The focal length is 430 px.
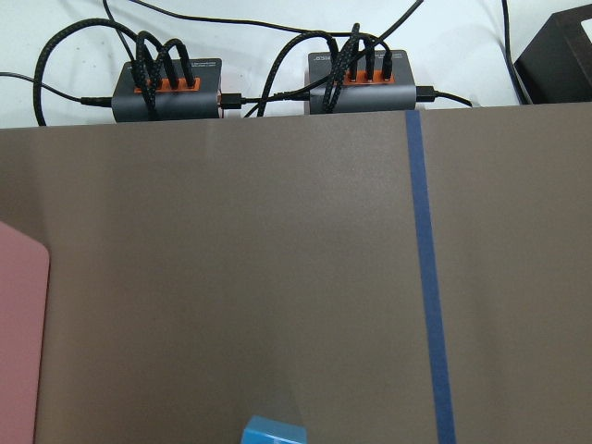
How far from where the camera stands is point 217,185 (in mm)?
282

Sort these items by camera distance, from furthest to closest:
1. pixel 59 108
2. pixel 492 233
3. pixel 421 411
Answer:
pixel 59 108 > pixel 492 233 > pixel 421 411

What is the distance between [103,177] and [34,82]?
0.092 m

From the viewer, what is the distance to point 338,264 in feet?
0.879

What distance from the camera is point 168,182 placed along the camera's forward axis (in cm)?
28.3

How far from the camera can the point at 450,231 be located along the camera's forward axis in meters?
0.273

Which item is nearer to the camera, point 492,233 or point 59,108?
point 492,233

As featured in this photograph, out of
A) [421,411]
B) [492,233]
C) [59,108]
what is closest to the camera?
[421,411]

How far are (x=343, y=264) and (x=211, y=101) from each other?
7.99 inches

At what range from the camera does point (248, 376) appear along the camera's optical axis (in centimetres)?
25.0

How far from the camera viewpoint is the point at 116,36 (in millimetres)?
438

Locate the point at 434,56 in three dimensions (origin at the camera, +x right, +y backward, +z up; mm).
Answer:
(137, -428, 164)

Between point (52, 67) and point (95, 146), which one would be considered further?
point (52, 67)

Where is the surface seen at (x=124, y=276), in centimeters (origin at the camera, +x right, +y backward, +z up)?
(-10.7, -26.6, -3.5)

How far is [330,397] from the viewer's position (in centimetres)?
24.7

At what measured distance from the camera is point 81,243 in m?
0.272

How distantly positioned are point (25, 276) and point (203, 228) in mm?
101

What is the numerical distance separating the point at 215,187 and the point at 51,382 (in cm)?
15.1

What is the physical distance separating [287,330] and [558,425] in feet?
0.537

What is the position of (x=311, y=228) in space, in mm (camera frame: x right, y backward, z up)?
(9, -274, -5)

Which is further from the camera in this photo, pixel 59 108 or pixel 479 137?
pixel 59 108

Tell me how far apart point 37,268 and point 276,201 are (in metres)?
0.146

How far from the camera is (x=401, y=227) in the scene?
27.4cm
